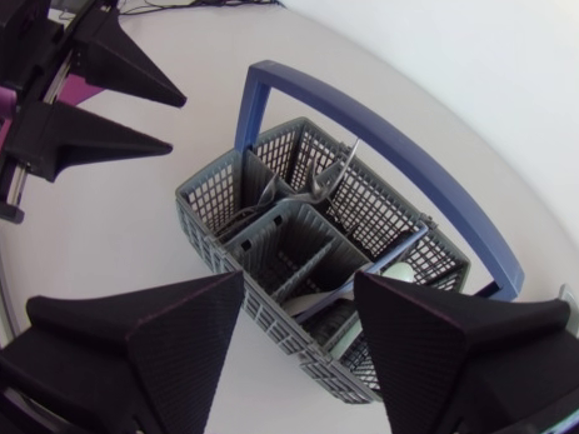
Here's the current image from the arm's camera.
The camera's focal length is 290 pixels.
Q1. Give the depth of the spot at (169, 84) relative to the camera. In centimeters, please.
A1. 15.2cm

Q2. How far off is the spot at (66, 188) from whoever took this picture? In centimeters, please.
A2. 31.4cm

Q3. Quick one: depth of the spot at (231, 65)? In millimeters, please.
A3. 501mm

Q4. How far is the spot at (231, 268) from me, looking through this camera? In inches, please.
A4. 7.9in

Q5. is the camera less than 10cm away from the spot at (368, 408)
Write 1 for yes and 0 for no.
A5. 0

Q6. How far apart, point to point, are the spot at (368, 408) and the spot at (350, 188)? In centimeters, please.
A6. 23.7cm

